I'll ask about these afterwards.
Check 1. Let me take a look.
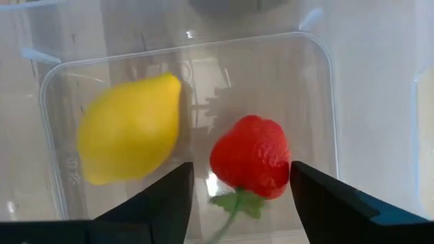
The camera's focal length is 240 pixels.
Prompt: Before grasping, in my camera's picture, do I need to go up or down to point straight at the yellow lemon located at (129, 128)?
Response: Up

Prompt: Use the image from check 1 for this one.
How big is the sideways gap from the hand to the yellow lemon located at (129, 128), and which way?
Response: 0.055 m to the left

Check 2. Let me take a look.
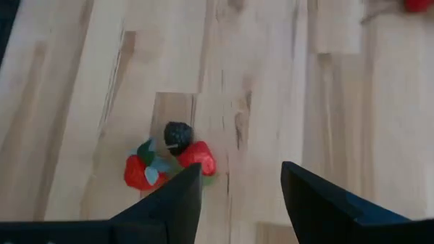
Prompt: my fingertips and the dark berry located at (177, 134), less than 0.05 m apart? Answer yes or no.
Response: No

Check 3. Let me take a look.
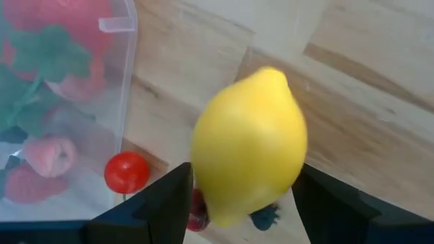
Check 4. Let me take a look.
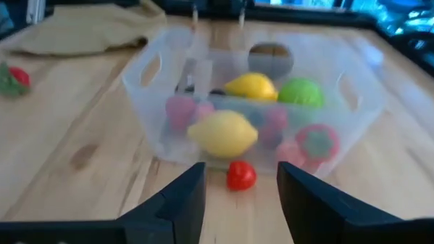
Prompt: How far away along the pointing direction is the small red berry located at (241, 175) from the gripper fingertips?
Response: 0.076 m

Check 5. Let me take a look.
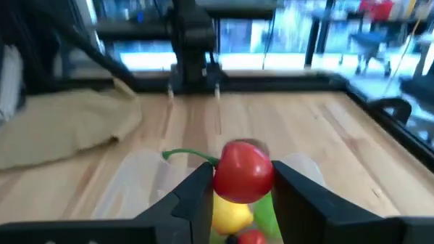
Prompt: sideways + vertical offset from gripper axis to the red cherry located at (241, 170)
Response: 0.003 m to the left, 0.008 m up

